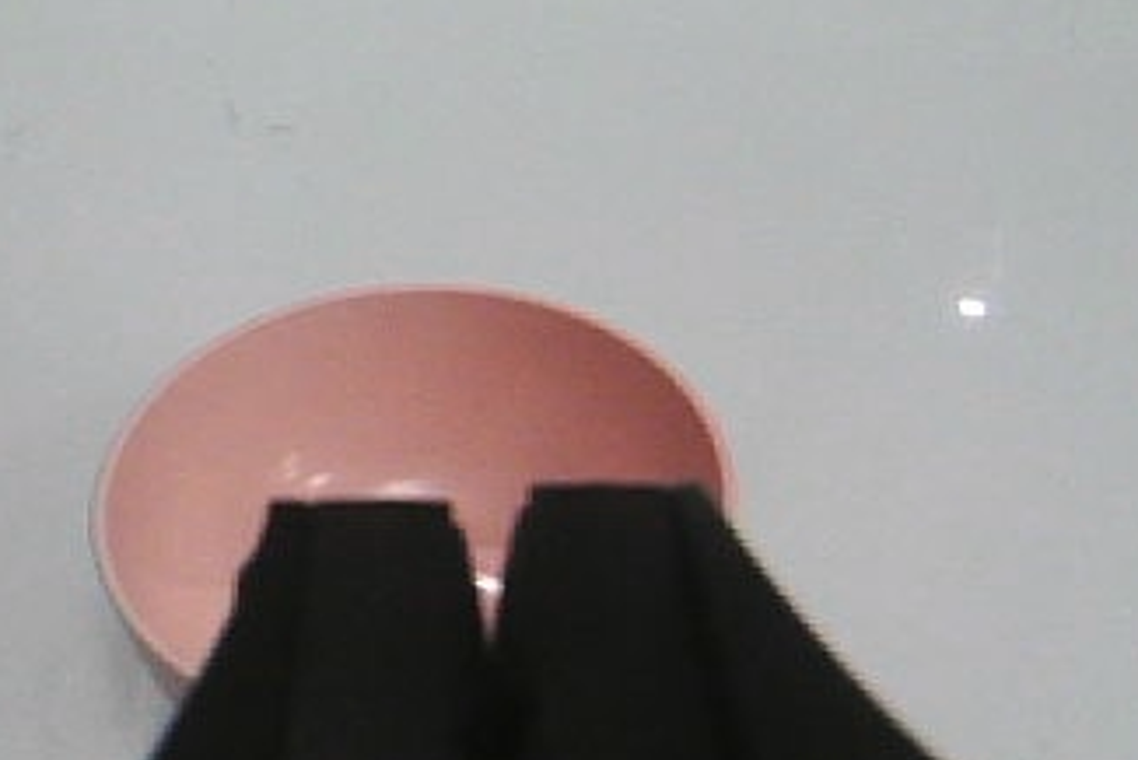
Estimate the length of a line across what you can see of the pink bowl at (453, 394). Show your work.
True size ≈ 13.3 cm
Edge pixels: (94, 526), (689, 391)
Size in pixels = √((689 − 94)² + (526 − 391)²) = 610 px
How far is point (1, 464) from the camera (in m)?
0.457
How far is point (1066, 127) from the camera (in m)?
0.589
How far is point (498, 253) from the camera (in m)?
0.533
